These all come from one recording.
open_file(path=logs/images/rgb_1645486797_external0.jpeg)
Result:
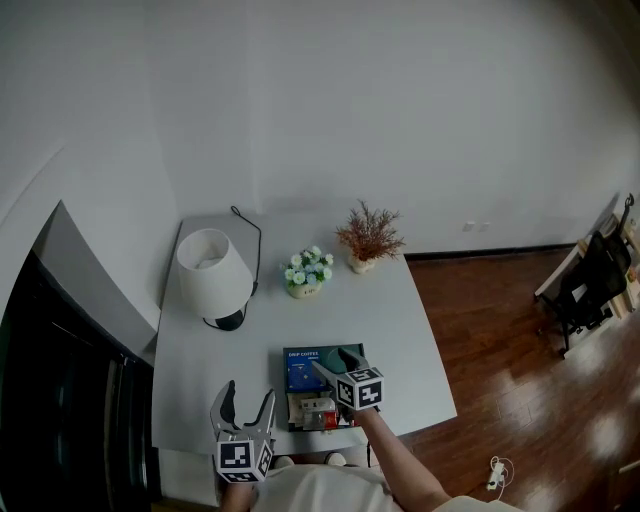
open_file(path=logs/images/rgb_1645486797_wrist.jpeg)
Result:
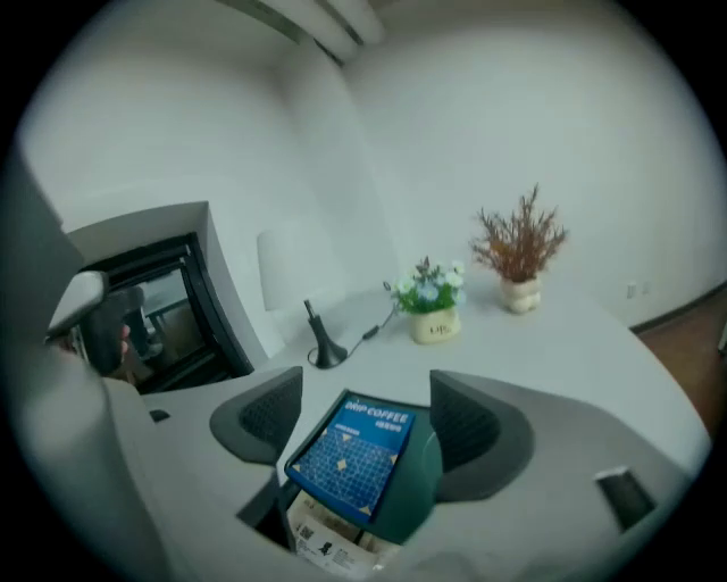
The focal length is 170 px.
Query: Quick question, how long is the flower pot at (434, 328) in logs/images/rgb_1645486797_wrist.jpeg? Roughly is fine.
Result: 11 cm.
